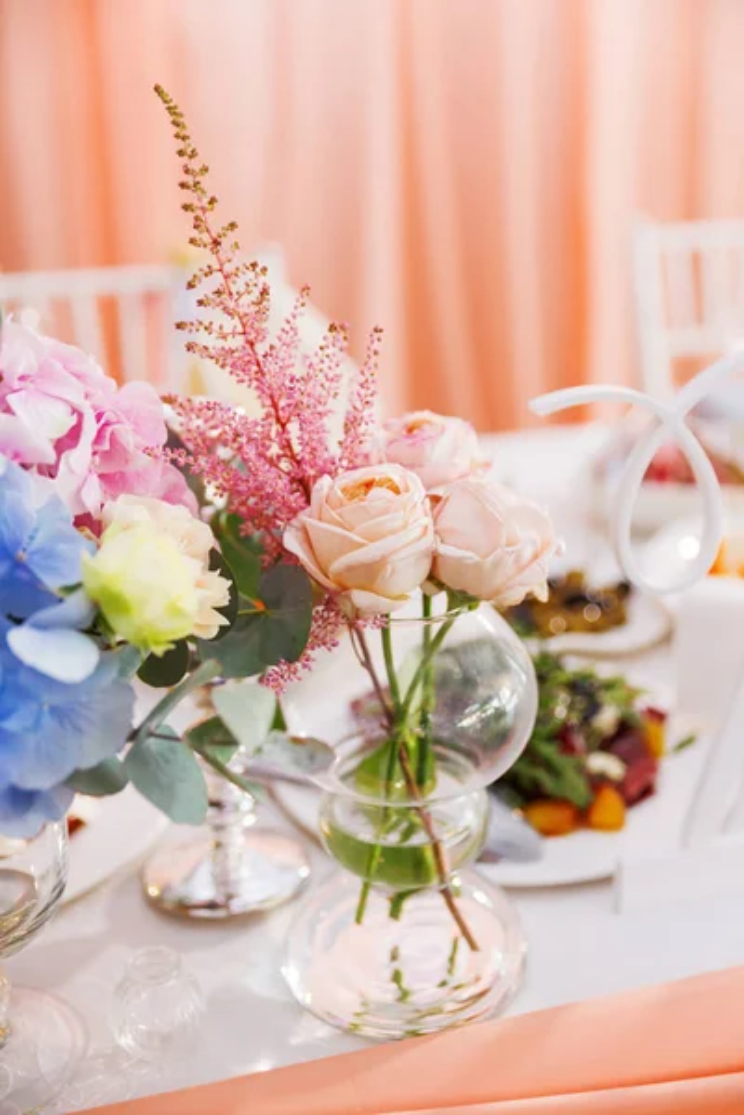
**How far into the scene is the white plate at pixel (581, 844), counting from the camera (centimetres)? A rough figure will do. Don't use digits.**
one hundred eight centimetres

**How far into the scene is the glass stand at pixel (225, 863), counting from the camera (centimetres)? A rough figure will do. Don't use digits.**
one hundred seven centimetres

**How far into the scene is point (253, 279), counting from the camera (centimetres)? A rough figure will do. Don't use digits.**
eighty-seven centimetres

